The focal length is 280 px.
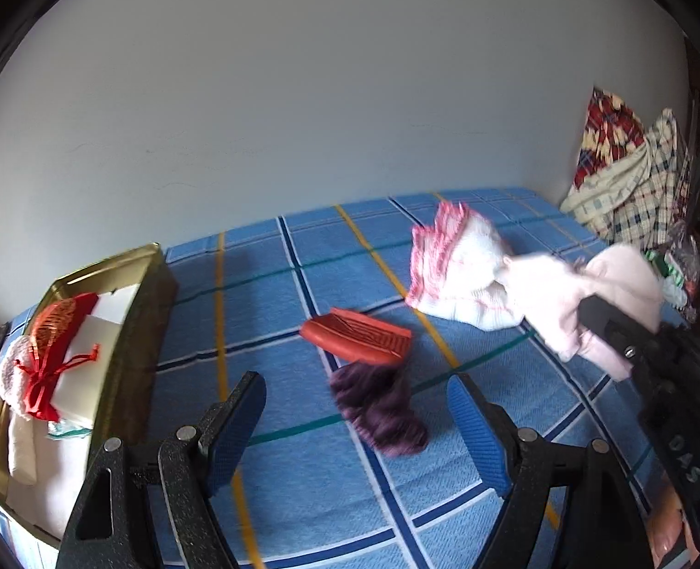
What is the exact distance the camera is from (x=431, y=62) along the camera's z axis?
0.947ft

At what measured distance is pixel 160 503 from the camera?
102 mm

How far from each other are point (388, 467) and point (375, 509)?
26 millimetres

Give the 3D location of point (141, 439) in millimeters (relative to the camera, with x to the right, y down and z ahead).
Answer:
(-142, 102, 130)

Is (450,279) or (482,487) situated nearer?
(482,487)

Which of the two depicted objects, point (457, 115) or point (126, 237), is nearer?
point (126, 237)

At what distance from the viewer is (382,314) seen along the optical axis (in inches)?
8.75

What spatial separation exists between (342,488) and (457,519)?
0.066 meters

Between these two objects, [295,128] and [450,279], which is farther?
[295,128]

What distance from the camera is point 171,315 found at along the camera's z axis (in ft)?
0.750

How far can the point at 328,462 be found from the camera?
135 millimetres

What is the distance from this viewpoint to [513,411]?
0.149 metres

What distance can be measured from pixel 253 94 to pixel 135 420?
1.094ft

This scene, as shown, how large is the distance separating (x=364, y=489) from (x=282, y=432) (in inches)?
2.32

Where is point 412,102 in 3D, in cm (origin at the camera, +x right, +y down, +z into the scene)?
(8.4, -25.0, 32.3)

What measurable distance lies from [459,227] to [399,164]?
189 millimetres

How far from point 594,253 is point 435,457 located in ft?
1.248

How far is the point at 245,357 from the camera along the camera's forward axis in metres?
0.194

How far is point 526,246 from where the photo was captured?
303mm

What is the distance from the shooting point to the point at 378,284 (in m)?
0.251

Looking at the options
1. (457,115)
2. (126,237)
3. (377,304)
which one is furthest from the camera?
(457,115)

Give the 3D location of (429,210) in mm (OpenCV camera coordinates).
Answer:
(107, -102, 368)

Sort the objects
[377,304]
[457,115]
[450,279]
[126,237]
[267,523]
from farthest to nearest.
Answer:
[457,115] > [126,237] > [377,304] > [450,279] > [267,523]
